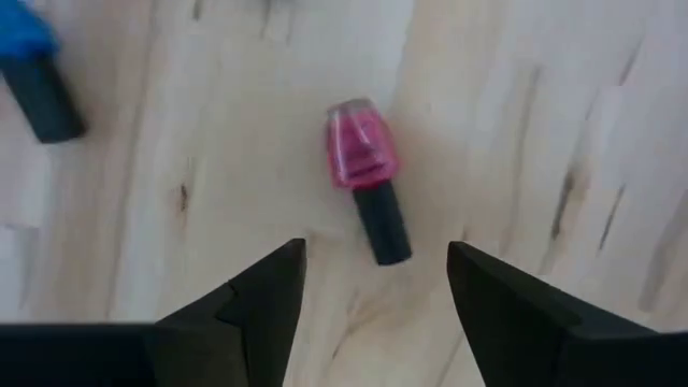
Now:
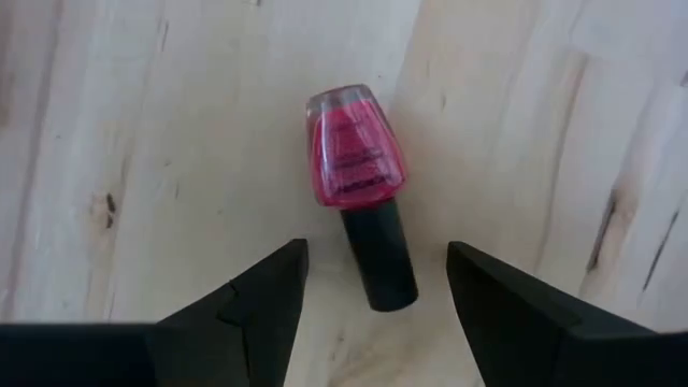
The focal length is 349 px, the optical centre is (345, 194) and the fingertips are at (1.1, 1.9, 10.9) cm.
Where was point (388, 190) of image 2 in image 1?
[385, 174]
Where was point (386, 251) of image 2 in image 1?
[386, 219]
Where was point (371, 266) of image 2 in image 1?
[375, 232]
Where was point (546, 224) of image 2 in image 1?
[515, 199]
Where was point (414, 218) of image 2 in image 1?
[408, 195]
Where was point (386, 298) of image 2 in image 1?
[387, 254]
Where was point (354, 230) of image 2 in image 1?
[361, 204]
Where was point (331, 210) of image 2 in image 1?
[344, 190]
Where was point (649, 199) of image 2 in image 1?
[598, 178]
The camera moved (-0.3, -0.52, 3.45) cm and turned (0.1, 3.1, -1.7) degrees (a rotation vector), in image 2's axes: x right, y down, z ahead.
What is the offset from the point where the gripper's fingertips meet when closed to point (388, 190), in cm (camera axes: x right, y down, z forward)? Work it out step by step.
Same point in image 1: (385, 174)
Lens distortion: small
With the camera's turn undone = (385, 174) rotated by (-0.1, -3.1, 1.7) degrees = (367, 176)
Parallax in x = 367 - 388 = -21 px
Pixels from centre = 367 - 345 = 22 px
Depth = (focal length * move right - pixels from centre * move ahead) / parallax = (349 * (-0.3) - 22 * 3.45) / (-21) = (-104.7 - 75.9) / (-21) = -180.6 / (-21) = 8.6 cm
Right of the camera = (x - centre x) * depth / focal length = (388 - 345) * 8.6 / 349 = 1.1 cm
Down from the camera = (y - centre y) * depth / focal length = (190 - 194) * 8.6 / 349 = -0.1 cm
From the fingertips = (right, down, depth) - fingertips = (1.1, -0.1, 8.6) - (1.1, 1.9, 10.9) = (0.0, -2.0, -2.3) cm
Would closing now pinch that exact spot? no
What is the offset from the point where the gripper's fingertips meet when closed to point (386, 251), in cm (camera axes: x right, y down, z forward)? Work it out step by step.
Same point in image 1: (386, 219)
Lens distortion: small
With the camera's turn undone = (386, 219) rotated by (-0.1, -3.1, 1.7) degrees = (366, 220)
Parallax in y = 220 - 251 = -31 px
Pixels from centre = 220 - 194 = 26 px
Depth = (focal length * move down - pixels from centre * move ahead) / parallax = (349 * (-0.52) - 26 * 3.45) / (-31) = (-181.48 - 89.7) / (-31) = -271.18 / (-31) = 8.7 cm
Right of the camera = (x - centre x) * depth / focal length = (386 - 345) * 8.7 / 349 = 1.0 cm
Down from the camera = (y - centre y) * depth / focal length = (251 - 194) * 8.7 / 349 = 1.4 cm
From the fingertips = (right, down, depth) - fingertips = (1.0, 1.4, 8.7) - (1.1, 1.9, 10.9) = (-0.1, -0.5, -2.2) cm
Would closing now pinch that exact spot? maybe
